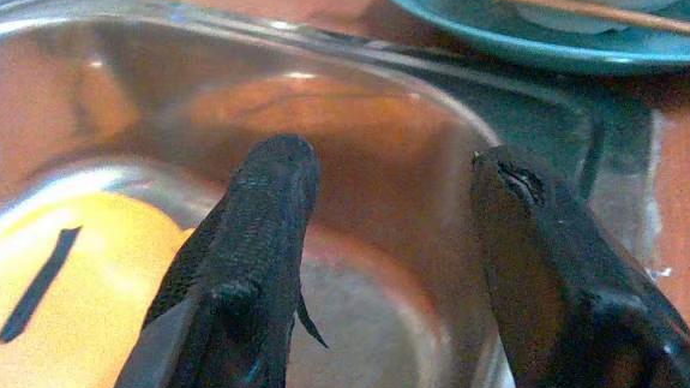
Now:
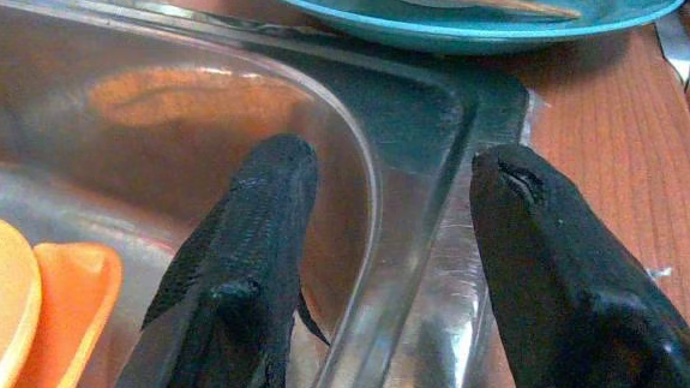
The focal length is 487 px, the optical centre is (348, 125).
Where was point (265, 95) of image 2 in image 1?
[396, 106]
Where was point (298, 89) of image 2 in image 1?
[432, 103]
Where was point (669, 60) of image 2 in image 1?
out of view
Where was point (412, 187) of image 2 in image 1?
hidden
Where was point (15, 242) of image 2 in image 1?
[164, 227]
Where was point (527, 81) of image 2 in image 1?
[653, 102]
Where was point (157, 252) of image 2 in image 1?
hidden
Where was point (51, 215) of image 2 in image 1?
[187, 208]
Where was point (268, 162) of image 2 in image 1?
on the gripper
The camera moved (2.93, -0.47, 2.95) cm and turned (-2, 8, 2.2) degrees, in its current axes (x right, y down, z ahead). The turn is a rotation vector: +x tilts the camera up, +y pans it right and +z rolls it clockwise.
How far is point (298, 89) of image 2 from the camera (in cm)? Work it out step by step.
Same point in image 1: (432, 103)
Lens distortion: small
Corrected for the turn = (432, 103) rotated by (2, -8, -2.2) degrees = (362, 84)
Disparity in x = 362 - 298 = 64 px
Pixels from centre = 362 - 348 = 14 px
Depth = (focal length * move right - pixels from centre * move ahead) / disparity = (487 * 2.93 - 14 * 2.95) / 64 = (1426.91 - 41.3) / 64 = 1385.61 / 64 = 21.7 cm
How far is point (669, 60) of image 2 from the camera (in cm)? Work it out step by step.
Same point in image 1: out of view, so can't triangulate
Depth ≈ 23.8 cm
